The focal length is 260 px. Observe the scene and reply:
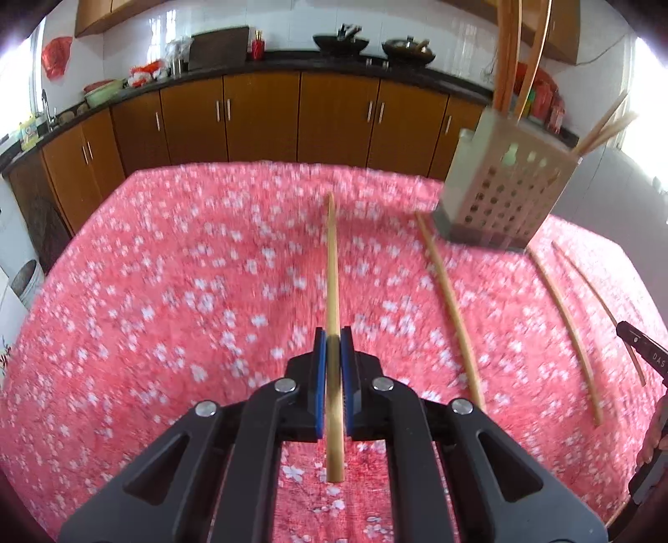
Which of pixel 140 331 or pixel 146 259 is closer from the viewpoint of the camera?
pixel 140 331

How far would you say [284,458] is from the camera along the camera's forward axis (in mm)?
110

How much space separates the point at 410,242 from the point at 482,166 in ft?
0.34

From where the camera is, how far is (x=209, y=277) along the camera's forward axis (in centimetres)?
18.9

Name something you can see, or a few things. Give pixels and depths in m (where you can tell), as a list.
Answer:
- red flowered cloth (167, 293): 0.173 m
- perforated beige utensil holder (501, 201): 0.210 m
- pale wooden chopstick (332, 267)

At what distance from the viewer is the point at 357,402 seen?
0.242ft

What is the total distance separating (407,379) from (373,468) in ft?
0.20

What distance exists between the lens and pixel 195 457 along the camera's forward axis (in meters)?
0.04

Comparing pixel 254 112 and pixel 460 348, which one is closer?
pixel 460 348

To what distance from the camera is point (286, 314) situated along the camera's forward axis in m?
0.17

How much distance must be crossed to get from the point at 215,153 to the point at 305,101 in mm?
563

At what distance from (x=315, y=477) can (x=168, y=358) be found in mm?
118

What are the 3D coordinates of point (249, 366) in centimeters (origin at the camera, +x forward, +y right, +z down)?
(14.6, -5.2, 5.8)

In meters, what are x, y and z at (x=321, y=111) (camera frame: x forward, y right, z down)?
(1.099, -0.058, -0.803)

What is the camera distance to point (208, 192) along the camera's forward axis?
0.898ft

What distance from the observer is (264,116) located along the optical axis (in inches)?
42.82

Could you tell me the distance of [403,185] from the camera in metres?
0.33

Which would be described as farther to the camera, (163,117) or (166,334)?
(163,117)
